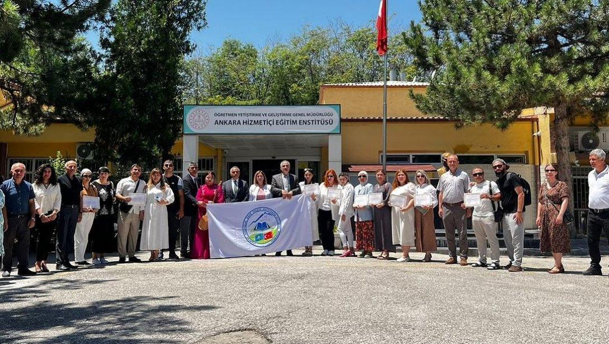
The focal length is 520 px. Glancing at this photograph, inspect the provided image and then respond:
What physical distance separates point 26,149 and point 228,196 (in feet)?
42.7

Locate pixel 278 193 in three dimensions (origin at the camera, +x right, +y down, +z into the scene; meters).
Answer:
(-0.53, 0.44, 10.75)

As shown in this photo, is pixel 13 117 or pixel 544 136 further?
pixel 544 136

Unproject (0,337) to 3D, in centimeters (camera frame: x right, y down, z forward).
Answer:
(-252, 137, 430)

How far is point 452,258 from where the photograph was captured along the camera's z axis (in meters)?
9.07

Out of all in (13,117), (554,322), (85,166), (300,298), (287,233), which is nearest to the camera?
(554,322)

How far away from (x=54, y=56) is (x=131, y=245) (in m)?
6.72

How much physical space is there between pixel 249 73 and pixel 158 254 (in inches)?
1459

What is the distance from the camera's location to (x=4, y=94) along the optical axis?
46.8ft

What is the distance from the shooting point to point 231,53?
154 ft

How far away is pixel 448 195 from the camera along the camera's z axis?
28.9ft

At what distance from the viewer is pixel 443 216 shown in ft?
29.3

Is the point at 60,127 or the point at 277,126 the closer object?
the point at 277,126

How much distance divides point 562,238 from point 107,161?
13.8 m

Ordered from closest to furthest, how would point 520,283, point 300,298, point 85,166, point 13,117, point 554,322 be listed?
point 554,322, point 300,298, point 520,283, point 13,117, point 85,166

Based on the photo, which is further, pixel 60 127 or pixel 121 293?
pixel 60 127

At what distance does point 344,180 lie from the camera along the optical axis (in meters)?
10.5

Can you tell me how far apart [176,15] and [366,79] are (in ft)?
88.0

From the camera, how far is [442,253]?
38.2ft

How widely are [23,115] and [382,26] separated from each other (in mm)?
11349

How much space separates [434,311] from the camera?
5.00m

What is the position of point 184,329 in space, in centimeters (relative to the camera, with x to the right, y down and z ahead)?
(-103, 134, 443)

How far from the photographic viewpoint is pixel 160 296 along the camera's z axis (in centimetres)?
587
